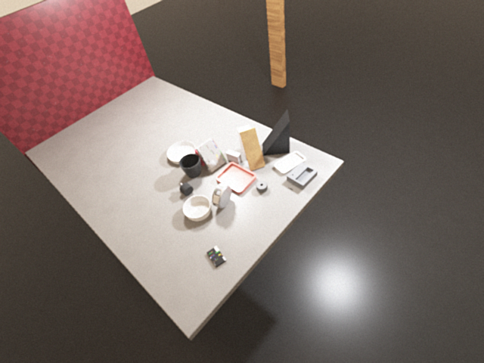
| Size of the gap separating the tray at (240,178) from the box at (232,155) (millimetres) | 15 millimeters |
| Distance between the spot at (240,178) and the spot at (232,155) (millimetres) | 108 millimeters |
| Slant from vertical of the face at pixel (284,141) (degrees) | 0° |
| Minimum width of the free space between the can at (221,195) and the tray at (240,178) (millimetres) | 19 millimeters |
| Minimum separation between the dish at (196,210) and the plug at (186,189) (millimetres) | 38 millimeters |
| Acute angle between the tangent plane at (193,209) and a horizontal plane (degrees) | 1° |
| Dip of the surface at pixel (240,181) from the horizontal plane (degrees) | 0° |
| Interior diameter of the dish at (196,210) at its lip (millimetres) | 94 millimeters |
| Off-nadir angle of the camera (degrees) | 41° |
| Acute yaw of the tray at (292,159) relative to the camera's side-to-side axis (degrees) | 34° |
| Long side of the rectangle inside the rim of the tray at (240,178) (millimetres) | 119 millimeters |
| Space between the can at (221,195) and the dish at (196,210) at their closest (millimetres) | 9 millimeters |
